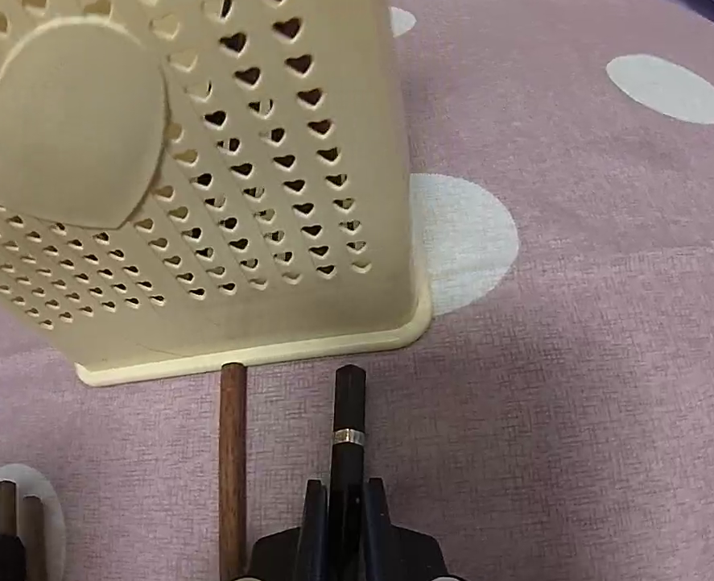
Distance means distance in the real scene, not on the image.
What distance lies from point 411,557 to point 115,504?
0.103 meters

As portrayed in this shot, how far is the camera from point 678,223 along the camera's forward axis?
160 mm

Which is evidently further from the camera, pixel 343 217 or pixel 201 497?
pixel 201 497

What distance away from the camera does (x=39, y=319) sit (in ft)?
0.438

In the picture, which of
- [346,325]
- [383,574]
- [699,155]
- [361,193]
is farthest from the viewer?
[699,155]

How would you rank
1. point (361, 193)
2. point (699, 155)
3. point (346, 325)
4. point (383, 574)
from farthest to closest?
point (699, 155) → point (346, 325) → point (361, 193) → point (383, 574)

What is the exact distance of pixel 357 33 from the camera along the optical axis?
73 millimetres

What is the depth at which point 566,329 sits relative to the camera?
5.66 inches

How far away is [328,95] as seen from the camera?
0.083 metres

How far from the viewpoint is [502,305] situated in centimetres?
15.3

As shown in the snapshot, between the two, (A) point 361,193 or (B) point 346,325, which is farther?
(B) point 346,325

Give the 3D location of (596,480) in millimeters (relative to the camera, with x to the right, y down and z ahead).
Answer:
(66, 49, 115)

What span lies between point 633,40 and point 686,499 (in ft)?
0.890

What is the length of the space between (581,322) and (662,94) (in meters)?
0.161

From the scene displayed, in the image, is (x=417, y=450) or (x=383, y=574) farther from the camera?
(x=417, y=450)

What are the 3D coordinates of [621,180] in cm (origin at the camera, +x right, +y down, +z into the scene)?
(10.6, -4.7, 17.7)

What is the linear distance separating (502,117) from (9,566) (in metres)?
0.262

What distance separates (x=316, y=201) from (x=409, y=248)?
0.030m

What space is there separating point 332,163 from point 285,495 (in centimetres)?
9.0

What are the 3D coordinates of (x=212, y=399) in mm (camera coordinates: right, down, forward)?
(-47, 34, 152)

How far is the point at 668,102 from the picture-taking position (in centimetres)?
20.5

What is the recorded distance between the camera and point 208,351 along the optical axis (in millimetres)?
155

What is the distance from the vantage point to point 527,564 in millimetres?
106
